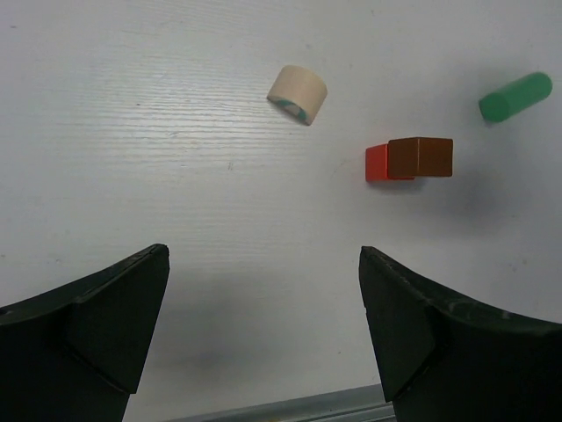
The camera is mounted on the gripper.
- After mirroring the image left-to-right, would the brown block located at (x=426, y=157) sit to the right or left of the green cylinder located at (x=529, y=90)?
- Right.
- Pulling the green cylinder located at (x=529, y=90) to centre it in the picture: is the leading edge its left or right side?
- Left.
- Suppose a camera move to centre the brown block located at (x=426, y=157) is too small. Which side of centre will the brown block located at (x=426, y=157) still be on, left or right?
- Right.
